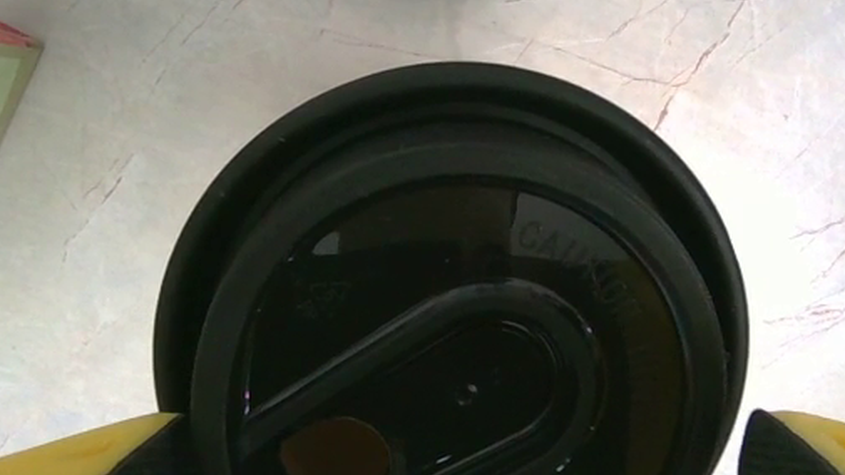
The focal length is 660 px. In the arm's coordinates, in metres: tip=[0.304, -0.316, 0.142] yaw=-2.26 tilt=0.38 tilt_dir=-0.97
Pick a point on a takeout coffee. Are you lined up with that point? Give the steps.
Takeout coffee: at (459, 331)
Where the gripper would land: (468, 439)
Offset right in the image ~ -0.001 m
Offset up in the image ~ 0.017 m
Image right, in the arm's axes = (cos(yaw), sin(yaw)) = (cos(-2.26), sin(-2.26)) = (-0.636, -0.772)
Image up, in the arm's axes = (-sin(yaw), cos(yaw)) = (0.772, -0.636)
Move = offset right * image right + offset up * image up = -0.001 * (-0.636, -0.772) + 0.017 * (0.772, -0.636) = (0.014, -0.010) m
Target = tip + move = (0.304, -0.316) + (0.014, -0.010) = (0.318, -0.326) m
Distance to move = sqrt(0.014**2 + (-0.010)**2) = 0.017 m
Lined up (within 0.02 m)? 0.017 < 0.02, so yes
